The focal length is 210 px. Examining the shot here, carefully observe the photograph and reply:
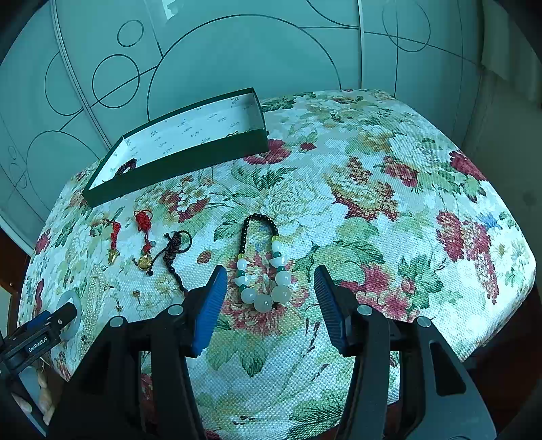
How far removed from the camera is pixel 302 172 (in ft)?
0.750

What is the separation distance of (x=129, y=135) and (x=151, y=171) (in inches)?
9.89

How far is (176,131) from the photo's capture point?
371 mm

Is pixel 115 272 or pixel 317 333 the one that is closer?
pixel 317 333

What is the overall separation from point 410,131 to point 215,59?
16.36 inches

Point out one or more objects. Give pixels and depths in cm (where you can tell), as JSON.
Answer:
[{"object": "green box", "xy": [176, 159], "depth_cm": 24.6}, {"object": "bangle", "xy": [78, 308]}, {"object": "beaded necklace", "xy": [263, 267]}, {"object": "dark corded pendant", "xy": [173, 247], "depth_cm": 18.0}]

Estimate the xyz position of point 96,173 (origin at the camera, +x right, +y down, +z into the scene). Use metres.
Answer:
(-0.336, -0.086, 0.288)

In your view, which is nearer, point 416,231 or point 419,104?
point 416,231

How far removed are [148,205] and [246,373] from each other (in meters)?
0.228

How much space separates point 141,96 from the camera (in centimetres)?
37.2

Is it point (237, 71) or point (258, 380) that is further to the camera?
point (237, 71)

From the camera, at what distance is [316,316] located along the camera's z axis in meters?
0.133

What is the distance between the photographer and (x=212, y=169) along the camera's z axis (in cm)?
26.1

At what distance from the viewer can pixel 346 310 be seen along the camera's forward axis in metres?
0.076

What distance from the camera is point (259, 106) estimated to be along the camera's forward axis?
29.1 cm

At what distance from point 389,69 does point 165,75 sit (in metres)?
0.582

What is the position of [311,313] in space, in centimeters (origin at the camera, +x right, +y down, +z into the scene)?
(2.8, 6.7, 13.5)

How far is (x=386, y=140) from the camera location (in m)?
0.249
